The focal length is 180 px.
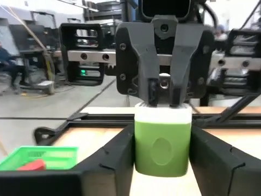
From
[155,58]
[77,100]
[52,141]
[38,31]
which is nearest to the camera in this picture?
[155,58]

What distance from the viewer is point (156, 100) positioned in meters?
0.094

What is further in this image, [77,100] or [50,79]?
[50,79]

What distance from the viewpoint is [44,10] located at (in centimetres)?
492.7

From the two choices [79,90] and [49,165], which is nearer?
[49,165]

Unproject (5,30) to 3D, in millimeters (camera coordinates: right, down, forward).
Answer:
(-3080, -1663, 4577)

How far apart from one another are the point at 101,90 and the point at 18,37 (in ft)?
6.728

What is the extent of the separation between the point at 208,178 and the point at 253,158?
22 millimetres

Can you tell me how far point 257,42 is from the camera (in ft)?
0.462

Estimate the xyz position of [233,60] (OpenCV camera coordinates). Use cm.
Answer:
(8.9, -3.2, 14.5)

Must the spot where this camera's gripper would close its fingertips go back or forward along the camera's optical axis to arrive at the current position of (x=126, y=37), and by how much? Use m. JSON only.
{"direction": "forward", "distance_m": 0.021}

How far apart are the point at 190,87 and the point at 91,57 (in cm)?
9.1

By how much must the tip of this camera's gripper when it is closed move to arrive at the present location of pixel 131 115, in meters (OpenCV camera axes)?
(-0.014, 0.042, 0.515)

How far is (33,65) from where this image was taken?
4354 millimetres

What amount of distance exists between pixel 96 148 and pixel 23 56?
4.414m

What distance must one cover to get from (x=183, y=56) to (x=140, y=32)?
35 millimetres

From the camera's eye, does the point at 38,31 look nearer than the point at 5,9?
Yes

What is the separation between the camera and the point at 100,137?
54.1 cm

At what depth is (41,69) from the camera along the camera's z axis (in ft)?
14.570

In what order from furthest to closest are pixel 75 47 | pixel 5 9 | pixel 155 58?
pixel 5 9
pixel 75 47
pixel 155 58

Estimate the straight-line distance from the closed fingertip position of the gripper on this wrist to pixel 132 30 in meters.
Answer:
0.073

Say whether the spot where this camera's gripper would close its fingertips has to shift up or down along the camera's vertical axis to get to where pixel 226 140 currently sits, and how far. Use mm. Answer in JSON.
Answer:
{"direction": "down", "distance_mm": 95}

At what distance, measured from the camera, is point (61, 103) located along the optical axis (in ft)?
11.215

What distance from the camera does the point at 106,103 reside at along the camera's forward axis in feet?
10.521

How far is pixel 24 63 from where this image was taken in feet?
13.625

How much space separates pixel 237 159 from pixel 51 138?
0.555 meters

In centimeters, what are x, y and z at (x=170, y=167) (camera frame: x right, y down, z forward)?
(2.0, 3.4, 8.5)
